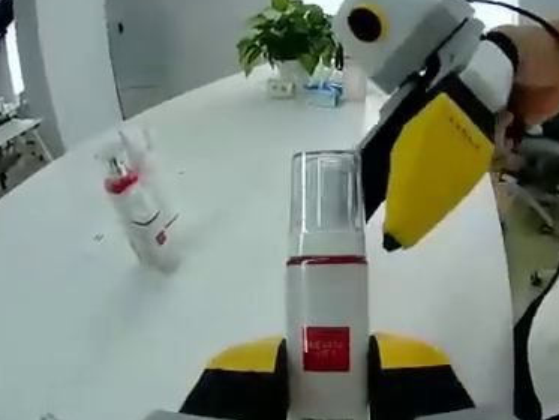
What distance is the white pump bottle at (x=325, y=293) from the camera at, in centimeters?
9.9 centimeters
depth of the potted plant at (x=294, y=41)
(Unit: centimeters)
91.4 centimeters
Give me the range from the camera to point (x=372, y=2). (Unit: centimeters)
14.1 centimeters
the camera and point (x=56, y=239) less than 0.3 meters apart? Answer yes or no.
no
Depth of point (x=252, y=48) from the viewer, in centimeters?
100.7 centimeters
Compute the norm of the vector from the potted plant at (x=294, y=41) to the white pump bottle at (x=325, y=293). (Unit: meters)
0.993 meters
